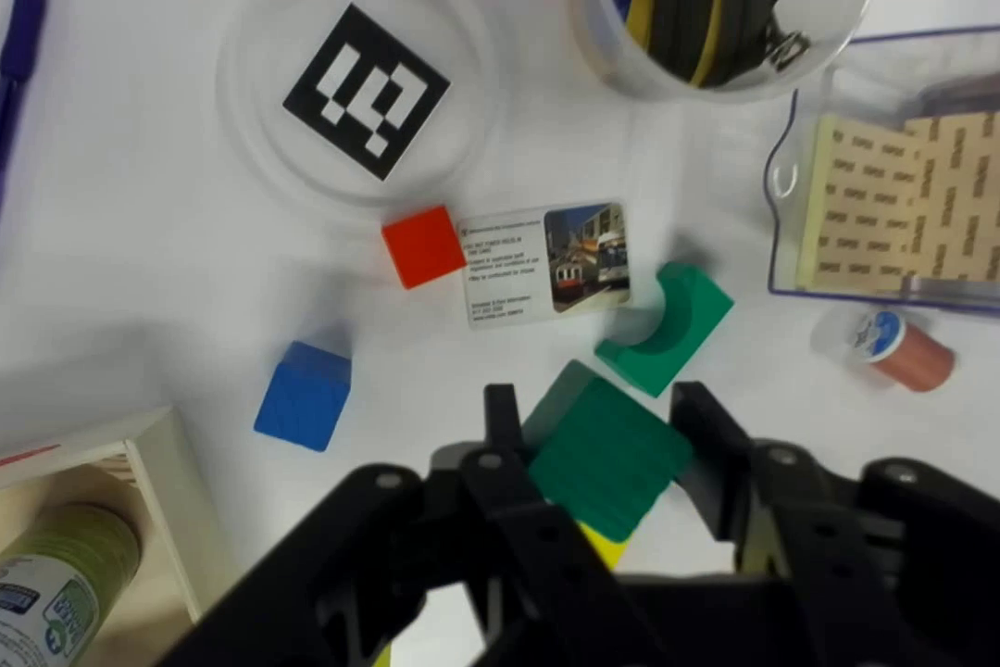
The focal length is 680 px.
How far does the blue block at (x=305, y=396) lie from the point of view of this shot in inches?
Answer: 10.4 in
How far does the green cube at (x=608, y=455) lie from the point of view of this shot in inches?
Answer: 5.9 in
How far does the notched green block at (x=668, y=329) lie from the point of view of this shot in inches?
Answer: 13.5 in
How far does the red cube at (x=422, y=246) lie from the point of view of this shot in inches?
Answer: 11.7 in
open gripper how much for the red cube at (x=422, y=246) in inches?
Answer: 1.2 in
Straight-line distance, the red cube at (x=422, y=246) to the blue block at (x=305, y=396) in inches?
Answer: 3.3 in
